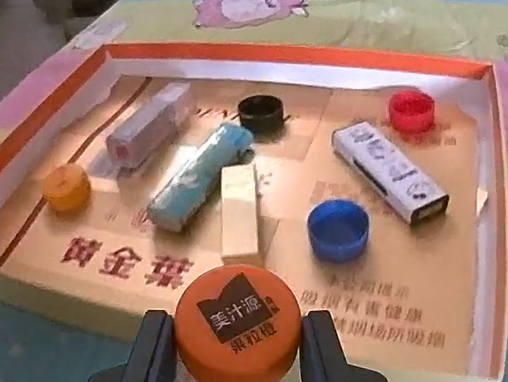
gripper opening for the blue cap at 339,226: 3.0 cm
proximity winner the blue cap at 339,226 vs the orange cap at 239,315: The orange cap
